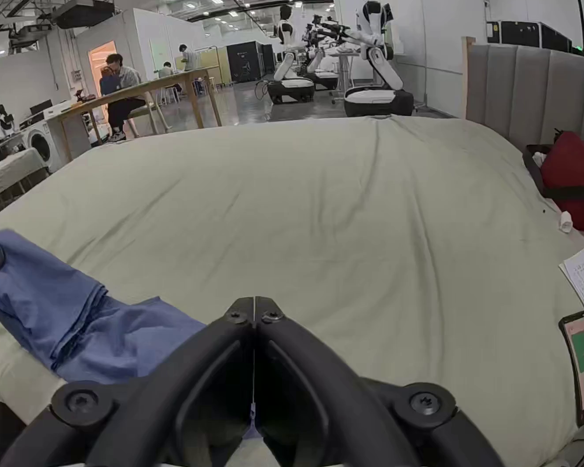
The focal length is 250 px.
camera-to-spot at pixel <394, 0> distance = 226.6 centimetres.
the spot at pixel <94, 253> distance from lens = 37.2 centimetres.
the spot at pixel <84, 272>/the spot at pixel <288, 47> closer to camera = The spot at pixel <84, 272>.
